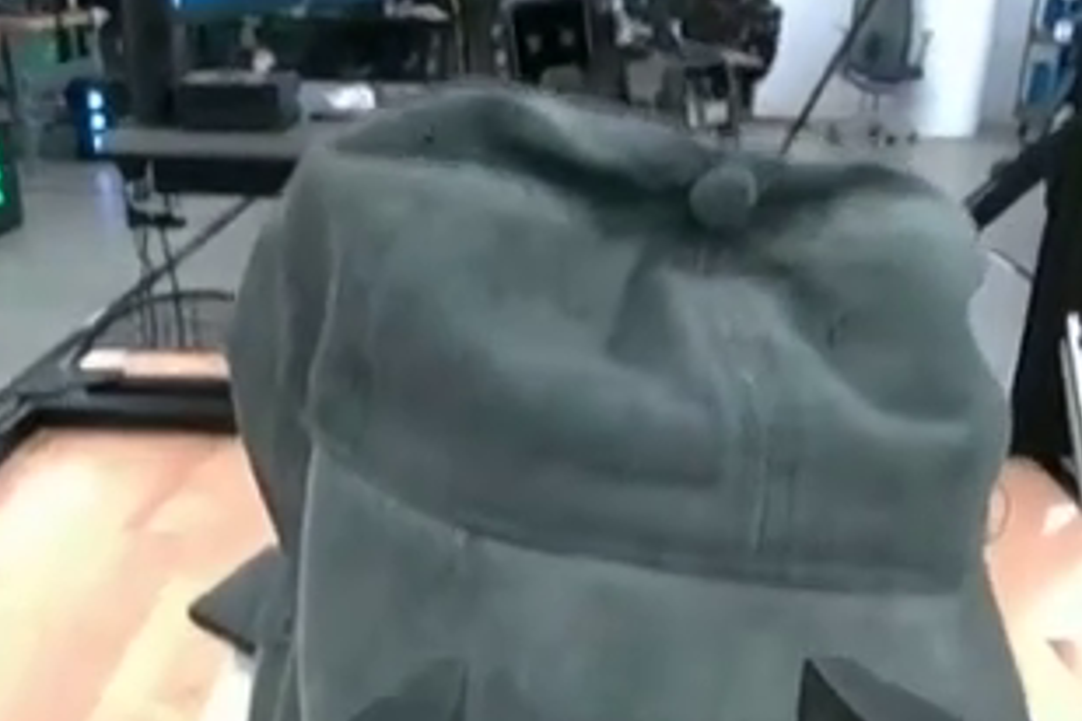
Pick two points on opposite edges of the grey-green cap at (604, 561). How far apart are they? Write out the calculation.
Actual size ≈ 13.7 cm
Opposite edges: (288, 573), (984, 548)
Size in pixels = √((984 - 288)² + (573 - 548)²) = 696 px
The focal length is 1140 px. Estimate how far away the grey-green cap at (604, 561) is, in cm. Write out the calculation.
Distance from the camera = focal length · actual size / size in pixels = 1140 · 13.7 / 696 = 22.4 cm
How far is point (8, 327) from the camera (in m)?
3.872
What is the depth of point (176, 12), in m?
1.117
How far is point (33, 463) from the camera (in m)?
0.771
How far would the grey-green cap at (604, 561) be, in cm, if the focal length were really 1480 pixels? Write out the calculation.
Distance from the camera = focal length · actual size / size in pixels = 1480 · 13.7 / 696 = 29.1 cm
